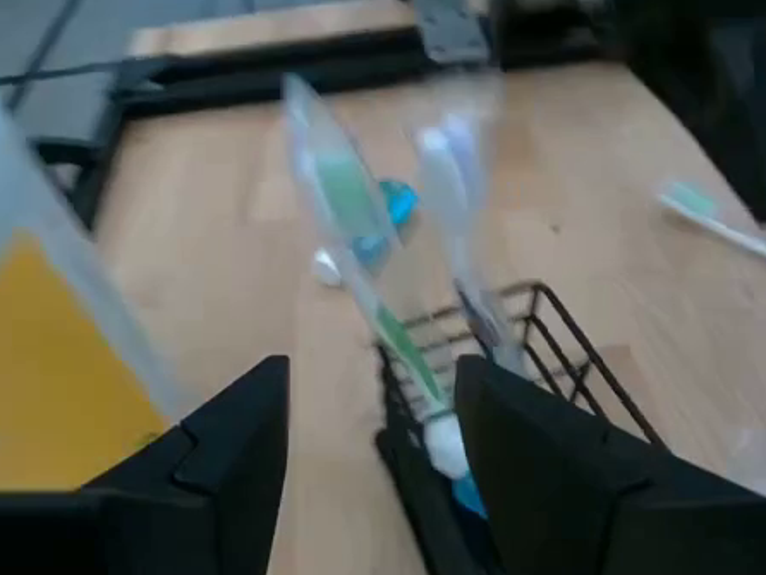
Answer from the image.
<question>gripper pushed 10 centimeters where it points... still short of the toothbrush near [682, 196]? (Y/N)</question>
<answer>Y.</answer>
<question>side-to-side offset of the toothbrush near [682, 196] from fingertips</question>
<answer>Maybe 9 inches to the right.</answer>
